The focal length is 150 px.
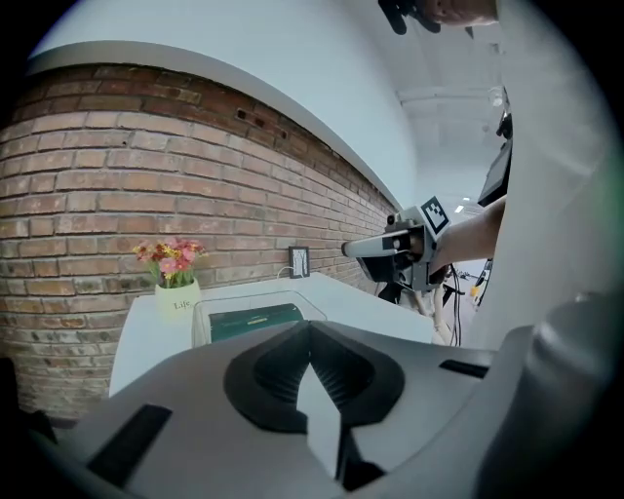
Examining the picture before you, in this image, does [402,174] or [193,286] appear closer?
[193,286]

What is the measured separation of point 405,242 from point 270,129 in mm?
619

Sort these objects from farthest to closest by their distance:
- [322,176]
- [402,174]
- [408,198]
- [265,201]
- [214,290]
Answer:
[408,198], [402,174], [322,176], [265,201], [214,290]

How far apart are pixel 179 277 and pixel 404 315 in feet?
2.25

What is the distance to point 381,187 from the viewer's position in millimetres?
1138

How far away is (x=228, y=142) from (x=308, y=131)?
39.8 cm

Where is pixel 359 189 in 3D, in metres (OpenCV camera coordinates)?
(0.377, -0.465, 1.054)

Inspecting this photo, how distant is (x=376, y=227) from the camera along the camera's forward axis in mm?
1474

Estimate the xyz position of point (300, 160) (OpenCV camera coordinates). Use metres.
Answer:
(-0.043, -0.414, 0.617)

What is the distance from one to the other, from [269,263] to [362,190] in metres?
0.92

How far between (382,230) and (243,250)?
1599mm

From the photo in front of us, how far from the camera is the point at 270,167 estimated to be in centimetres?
52.4

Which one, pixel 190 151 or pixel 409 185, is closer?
pixel 190 151

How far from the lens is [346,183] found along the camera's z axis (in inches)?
36.07

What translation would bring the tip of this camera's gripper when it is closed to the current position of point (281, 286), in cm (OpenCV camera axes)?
(-12.3, 9.2, 46.2)

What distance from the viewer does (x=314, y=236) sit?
788 millimetres

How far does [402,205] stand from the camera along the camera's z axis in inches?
64.06

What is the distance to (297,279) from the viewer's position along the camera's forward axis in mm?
677

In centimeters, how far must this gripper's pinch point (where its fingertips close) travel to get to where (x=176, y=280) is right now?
36.5

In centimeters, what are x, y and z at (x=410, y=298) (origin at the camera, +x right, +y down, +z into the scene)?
(74.1, 36.0, 93.0)

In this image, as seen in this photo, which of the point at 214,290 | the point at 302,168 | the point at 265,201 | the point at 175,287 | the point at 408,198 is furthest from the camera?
the point at 408,198

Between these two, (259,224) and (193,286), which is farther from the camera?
(259,224)

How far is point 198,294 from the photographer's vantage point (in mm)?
325

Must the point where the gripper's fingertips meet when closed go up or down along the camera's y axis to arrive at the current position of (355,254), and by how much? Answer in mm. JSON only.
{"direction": "up", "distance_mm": 46}

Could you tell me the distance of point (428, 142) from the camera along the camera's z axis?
6.807 feet

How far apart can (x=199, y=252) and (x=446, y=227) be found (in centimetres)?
55.8

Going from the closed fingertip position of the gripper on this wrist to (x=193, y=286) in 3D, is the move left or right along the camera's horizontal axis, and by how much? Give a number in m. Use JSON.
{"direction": "left", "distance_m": 0.305}
